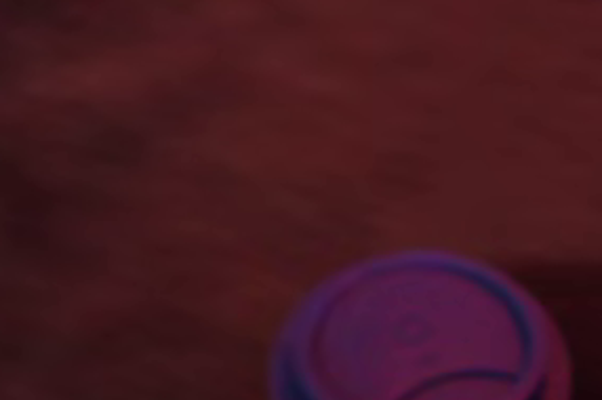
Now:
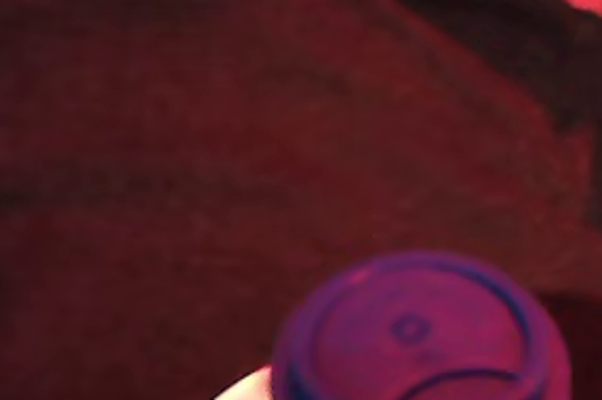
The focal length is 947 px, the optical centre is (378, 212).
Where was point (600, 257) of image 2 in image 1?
out of view
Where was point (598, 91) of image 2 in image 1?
out of view
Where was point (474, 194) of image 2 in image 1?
out of view
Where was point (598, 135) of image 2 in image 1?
out of view
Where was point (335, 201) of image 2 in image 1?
out of view
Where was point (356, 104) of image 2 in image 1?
out of view
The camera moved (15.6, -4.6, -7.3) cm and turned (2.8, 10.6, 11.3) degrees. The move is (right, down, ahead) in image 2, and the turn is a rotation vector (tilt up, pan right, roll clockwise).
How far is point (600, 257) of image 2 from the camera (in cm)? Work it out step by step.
In image 1: out of view, so can't triangulate
Depth ≈ 31.2 cm
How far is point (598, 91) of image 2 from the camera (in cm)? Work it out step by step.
In image 1: out of view, so can't triangulate
Depth ≈ 36.5 cm
